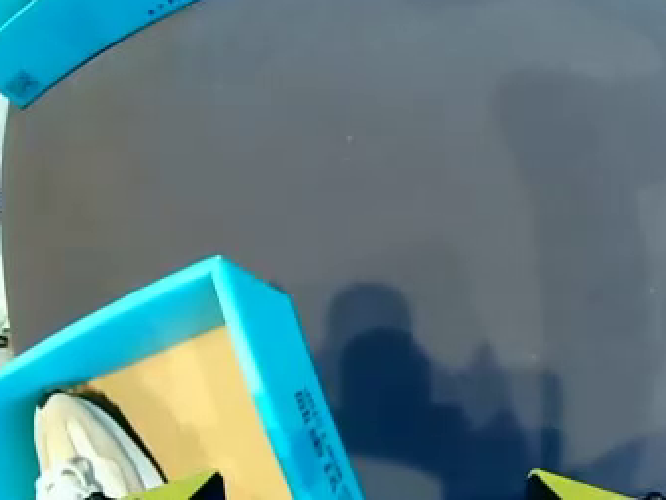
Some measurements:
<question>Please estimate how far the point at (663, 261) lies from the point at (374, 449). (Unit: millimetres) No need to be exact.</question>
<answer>Close to 327 mm.</answer>
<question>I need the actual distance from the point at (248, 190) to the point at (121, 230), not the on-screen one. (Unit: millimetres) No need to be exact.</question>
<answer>About 138 mm.</answer>
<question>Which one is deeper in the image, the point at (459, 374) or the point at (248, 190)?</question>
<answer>The point at (248, 190).</answer>
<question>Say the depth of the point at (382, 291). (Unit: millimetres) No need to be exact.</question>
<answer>Looks like 337 mm.</answer>
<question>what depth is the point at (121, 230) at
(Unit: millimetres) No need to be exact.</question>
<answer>383 mm from the camera.</answer>
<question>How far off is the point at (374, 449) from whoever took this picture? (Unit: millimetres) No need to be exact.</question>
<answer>Approximately 307 mm.</answer>
